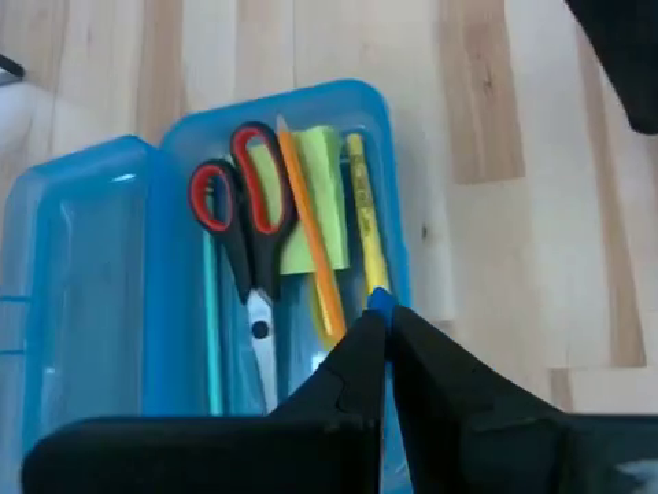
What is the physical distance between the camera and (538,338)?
0.219 meters

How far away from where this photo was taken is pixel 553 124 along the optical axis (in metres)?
0.238

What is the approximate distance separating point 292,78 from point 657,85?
207mm

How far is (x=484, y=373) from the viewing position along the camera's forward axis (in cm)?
7.0

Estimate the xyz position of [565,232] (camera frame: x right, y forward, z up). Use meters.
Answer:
(0.123, 0.225, 0.007)

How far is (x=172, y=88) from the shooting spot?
0.323 meters

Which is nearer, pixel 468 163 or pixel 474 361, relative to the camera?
pixel 474 361

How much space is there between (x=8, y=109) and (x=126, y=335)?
0.229m

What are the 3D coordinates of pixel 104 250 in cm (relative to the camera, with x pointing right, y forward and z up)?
(-15.6, 31.4, -0.3)

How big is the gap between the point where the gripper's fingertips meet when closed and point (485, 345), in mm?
139

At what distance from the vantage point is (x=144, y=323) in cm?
24.7

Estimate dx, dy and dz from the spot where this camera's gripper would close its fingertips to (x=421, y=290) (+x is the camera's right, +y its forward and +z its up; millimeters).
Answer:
(37, 133, -4)

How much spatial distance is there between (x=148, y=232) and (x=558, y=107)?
9.45 inches

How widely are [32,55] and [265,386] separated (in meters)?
0.342

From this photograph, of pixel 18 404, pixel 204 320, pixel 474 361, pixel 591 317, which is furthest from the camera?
pixel 18 404

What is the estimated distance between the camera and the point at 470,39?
26.2 cm

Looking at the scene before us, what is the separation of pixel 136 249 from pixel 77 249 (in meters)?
0.051

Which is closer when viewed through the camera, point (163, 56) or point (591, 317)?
point (591, 317)

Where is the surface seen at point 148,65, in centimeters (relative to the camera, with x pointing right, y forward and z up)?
(-13.4, 33.4, 13.5)

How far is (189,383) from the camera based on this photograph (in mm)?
265

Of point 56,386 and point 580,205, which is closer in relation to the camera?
point 580,205

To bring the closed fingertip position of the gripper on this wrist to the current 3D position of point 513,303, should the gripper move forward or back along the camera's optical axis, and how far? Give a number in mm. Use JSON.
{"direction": "forward", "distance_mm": 117}

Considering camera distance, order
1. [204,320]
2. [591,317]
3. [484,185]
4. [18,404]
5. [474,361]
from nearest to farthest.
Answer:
[474,361], [591,317], [484,185], [204,320], [18,404]

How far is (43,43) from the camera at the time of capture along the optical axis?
0.375 metres

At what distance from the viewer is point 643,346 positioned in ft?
0.670

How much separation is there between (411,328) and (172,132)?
0.761ft

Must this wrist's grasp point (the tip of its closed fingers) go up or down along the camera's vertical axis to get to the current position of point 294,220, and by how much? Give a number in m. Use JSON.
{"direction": "up", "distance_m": 0.035}
